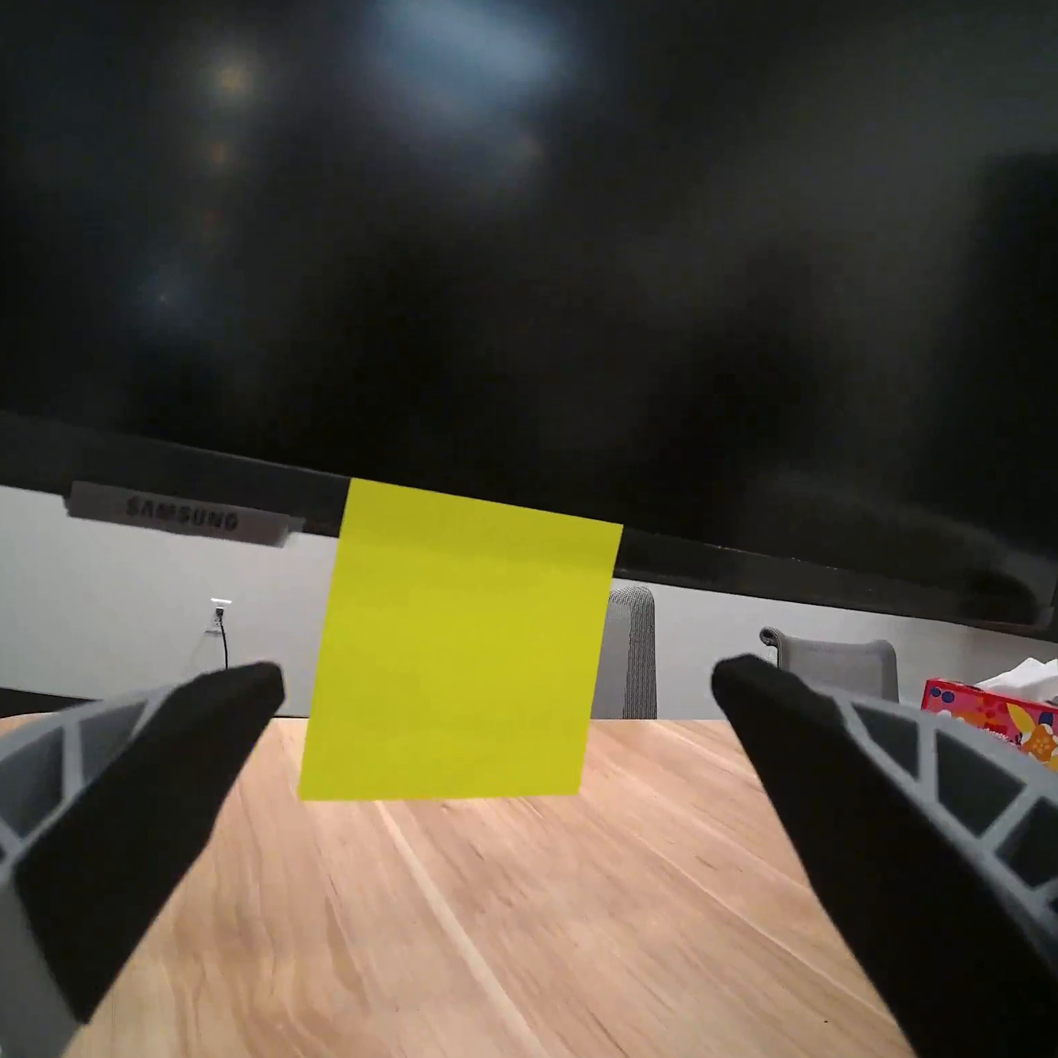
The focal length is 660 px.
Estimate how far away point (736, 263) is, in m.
0.19
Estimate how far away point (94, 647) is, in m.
2.27
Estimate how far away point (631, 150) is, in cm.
16.7
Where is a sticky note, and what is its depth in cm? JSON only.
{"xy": [461, 641], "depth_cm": 16.4}
